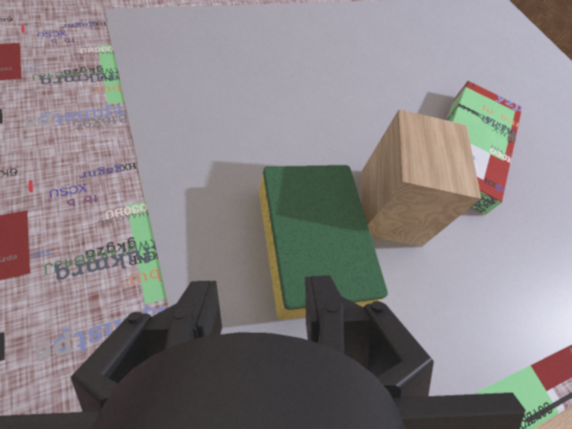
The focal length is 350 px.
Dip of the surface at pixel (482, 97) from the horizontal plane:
0 degrees
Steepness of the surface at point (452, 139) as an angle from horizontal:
0 degrees
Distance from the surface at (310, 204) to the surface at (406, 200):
6 centimeters
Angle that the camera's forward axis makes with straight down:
32 degrees
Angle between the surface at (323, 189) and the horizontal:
0 degrees
